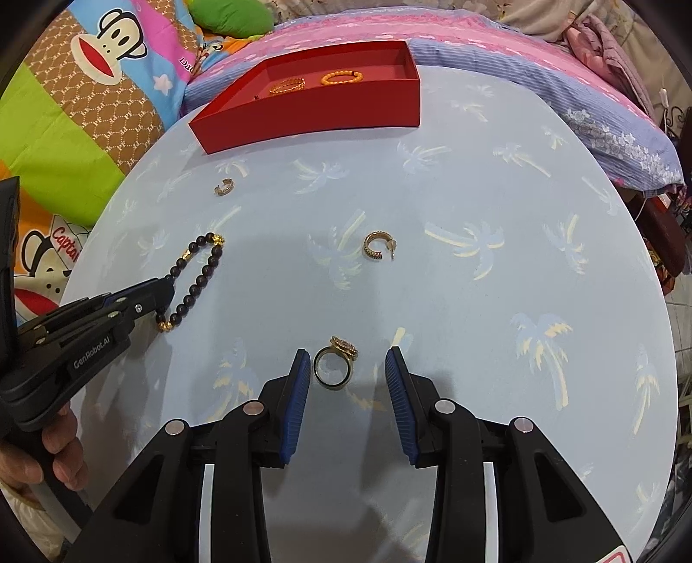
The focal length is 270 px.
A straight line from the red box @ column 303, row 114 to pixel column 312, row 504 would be 29.2 cm long.
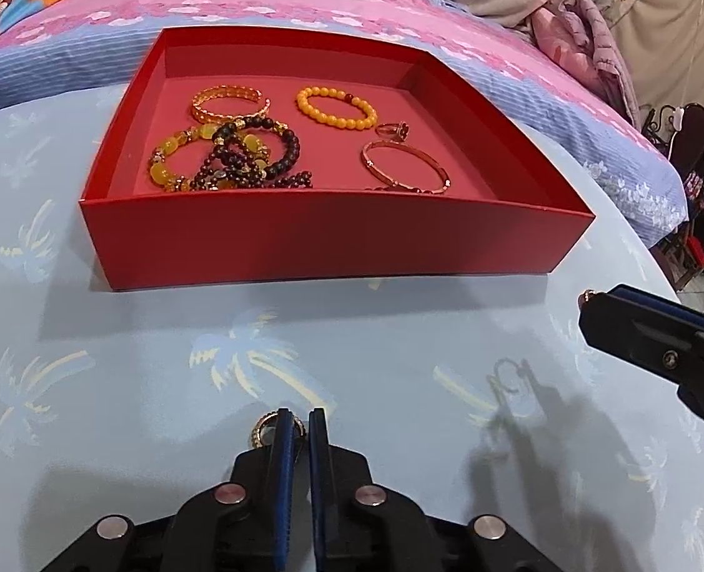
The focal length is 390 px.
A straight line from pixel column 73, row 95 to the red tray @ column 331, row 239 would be 28.8 cm long.
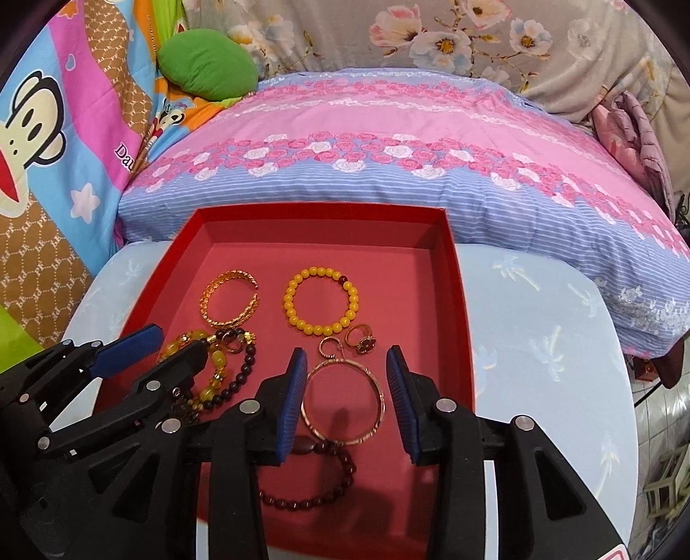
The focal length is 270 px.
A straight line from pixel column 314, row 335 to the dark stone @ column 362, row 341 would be 3.7 cm long.
